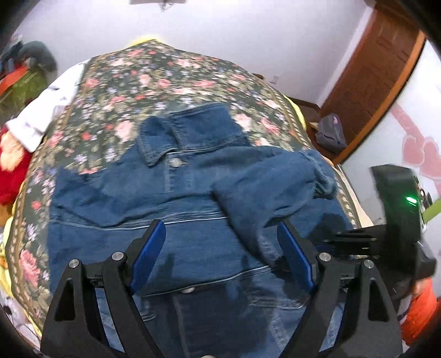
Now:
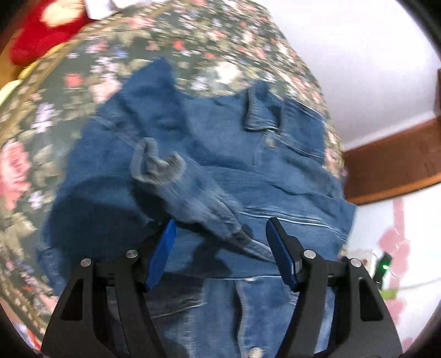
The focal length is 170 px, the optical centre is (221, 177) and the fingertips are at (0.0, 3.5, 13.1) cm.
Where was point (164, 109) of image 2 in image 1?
[78, 194]
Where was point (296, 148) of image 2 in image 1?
[203, 149]
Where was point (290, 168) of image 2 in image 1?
[209, 171]
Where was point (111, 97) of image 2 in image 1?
[50, 205]
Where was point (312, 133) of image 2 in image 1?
[214, 124]
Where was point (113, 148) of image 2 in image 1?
[63, 231]
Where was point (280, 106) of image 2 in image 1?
[170, 126]
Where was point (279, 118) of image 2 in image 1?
[174, 136]
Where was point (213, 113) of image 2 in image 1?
[119, 172]
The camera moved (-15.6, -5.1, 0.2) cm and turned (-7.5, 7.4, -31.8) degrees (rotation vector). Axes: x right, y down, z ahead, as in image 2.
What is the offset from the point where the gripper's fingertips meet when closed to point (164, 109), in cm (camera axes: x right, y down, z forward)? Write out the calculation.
Match in image 1: (78, 194)
Lens distortion: too large to triangulate
Estimated depth: about 14.8 cm
Right of the camera: about -5.5 cm
Down from the camera: about -6.6 cm
From the fingertips = (right, down, depth) - fingertips = (-5.5, -6.6, 14.8) - (0.0, 3.5, 13.1) = (-5.5, -10.1, 1.7) cm
Between the fingers? no
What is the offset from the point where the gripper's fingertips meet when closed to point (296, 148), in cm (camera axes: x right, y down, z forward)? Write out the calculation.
Match in image 1: (203, 149)
Lens distortion: too large to triangulate
Estimated depth: about 27.7 cm
Right of the camera: about 13.3 cm
Down from the camera: about -5.2 cm
From the fingertips = (right, down, depth) - fingertips = (13.3, -5.2, 27.7) - (0.0, 3.5, 13.1) = (13.3, -8.7, 14.6) cm
Between the fingers? no
